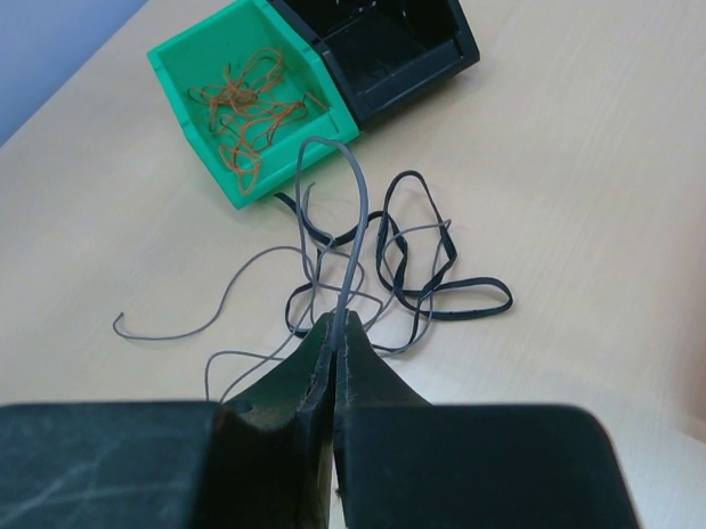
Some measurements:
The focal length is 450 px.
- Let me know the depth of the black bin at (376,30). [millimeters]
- Roughly 465 millimeters from the viewpoint.
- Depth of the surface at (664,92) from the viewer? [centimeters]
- Estimated at 34 centimeters.
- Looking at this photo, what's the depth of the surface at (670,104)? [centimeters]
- Around 33 centimeters.
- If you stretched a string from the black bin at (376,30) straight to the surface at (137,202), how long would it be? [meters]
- Somewhere around 0.30 meters.
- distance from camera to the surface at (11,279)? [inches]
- The surface at (11,279) sits about 17 inches away.
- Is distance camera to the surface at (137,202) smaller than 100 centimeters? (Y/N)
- Y
